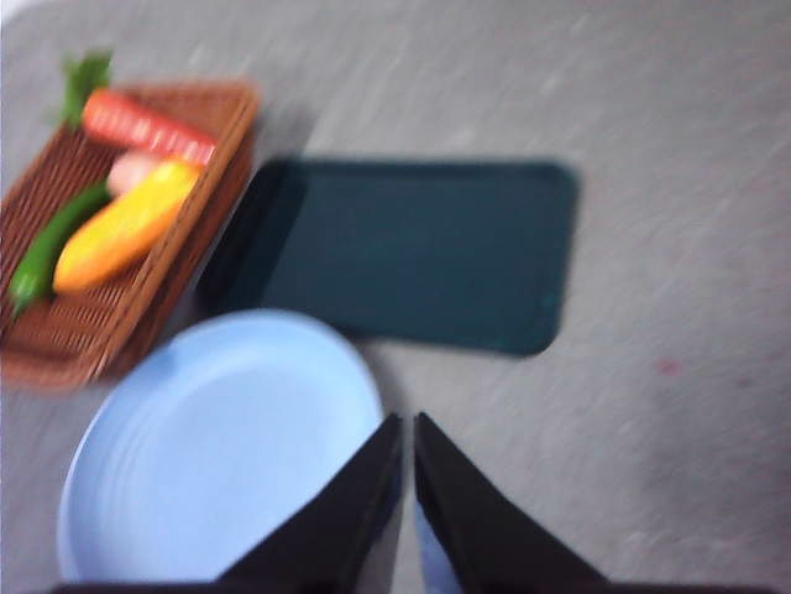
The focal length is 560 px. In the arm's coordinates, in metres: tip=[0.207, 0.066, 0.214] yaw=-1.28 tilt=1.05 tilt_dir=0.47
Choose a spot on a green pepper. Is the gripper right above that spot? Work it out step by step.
Green pepper: at (31, 281)
Where the gripper would land: (520, 589)
Gap right in the picture ≈ -0.338 m
Gap up in the picture ≈ 0.214 m
Picture right, in the arm's axes = (cos(yaw), sin(yaw)) = (cos(-1.28), sin(-1.28)) = (0.287, -0.958)
Picture up, in the arm's axes = (-sin(yaw), cos(yaw)) = (0.958, 0.287)
Move = gap right × picture right + gap up × picture up = -0.338 × (0.287, -0.958) + 0.214 × (0.958, 0.287) = (0.108, 0.385) m
New position = tip + move = (0.207, 0.066) + (0.108, 0.385) = (0.315, 0.451) m
Distance to move = √(0.108² + 0.385²) = 0.400 m
Lined up (within 0.02 m)? 0.400 ≥ 0.02, so no
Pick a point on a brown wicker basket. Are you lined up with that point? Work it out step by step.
Brown wicker basket: at (69, 339)
Where the gripper would land: (520, 589)
Gap right in the picture ≈ -0.313 m
Gap up in the picture ≈ 0.176 m
Picture right, in the arm's axes = (cos(yaw), sin(yaw)) = (cos(-1.28), sin(-1.28)) = (0.287, -0.958)
Picture up, in the arm's axes = (-sin(yaw), cos(yaw)) = (0.958, 0.287)
Move = gap right × picture right + gap up × picture up = -0.313 × (0.287, -0.958) + 0.176 × (0.958, 0.287) = (0.079, 0.350) m
New position = tip + move = (0.207, 0.066) + (0.079, 0.350) = (0.286, 0.416) m
Distance to move = √(0.079² + 0.350²) = 0.359 m
Lined up (within 0.02 m)? 0.359 ≥ 0.02, so no
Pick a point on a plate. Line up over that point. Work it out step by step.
Plate: at (231, 426)
Where the gripper would land: (520, 589)
Gap right in the picture ≈ -0.170 m
Gap up in the picture ≈ 0.097 m
Picture right, in the arm's axes = (cos(yaw), sin(yaw)) = (cos(-1.28), sin(-1.28)) = (0.287, -0.958)
Picture up, in the arm's axes = (-sin(yaw), cos(yaw)) = (0.958, 0.287)
Move = gap right × picture right + gap up × picture up = -0.170 × (0.287, -0.958) + 0.097 × (0.958, 0.287) = (0.044, 0.191) m
New position = tip + move = (0.207, 0.066) + (0.044, 0.191) = (0.251, 0.257) m
Distance to move = √(0.044² + 0.191²) = 0.196 m
Lined up to begin with (within 0.02 m)? 0.196 ≥ 0.02, so no
